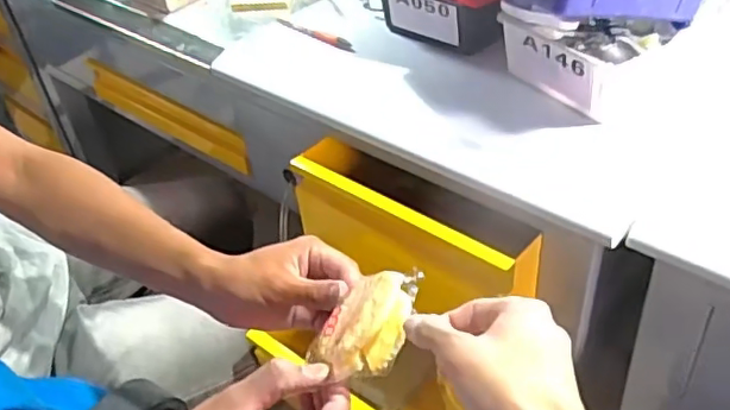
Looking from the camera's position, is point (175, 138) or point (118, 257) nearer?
point (118, 257)

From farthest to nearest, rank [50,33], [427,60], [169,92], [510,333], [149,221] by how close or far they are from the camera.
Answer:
[169,92]
[50,33]
[427,60]
[149,221]
[510,333]

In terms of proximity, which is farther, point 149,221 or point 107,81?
point 107,81

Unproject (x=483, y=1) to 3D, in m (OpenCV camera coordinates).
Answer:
(0.116, -0.200, 0.662)

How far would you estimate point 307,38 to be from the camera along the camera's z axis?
79.8cm

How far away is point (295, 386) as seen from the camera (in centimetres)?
42.7

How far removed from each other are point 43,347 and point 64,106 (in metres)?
0.818

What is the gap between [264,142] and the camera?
0.860m

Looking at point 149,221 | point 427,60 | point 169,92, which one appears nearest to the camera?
point 149,221

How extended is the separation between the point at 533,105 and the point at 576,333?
0.720 ft

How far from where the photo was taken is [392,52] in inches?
29.44

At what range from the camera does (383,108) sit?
675 millimetres

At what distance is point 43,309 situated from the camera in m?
0.759

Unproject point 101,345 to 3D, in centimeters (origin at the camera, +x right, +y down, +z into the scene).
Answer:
(-29.7, 15.8, 75.8)

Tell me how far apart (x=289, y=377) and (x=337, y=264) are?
11.5 cm

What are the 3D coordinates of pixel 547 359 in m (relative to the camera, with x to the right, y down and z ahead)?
(0.099, 0.084, 0.363)

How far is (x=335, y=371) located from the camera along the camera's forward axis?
42.6 cm

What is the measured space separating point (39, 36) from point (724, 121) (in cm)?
120.2

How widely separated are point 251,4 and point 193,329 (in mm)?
429

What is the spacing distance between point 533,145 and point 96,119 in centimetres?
109.3

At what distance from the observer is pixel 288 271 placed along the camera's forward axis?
52.2 cm

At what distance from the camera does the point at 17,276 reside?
76.5 cm
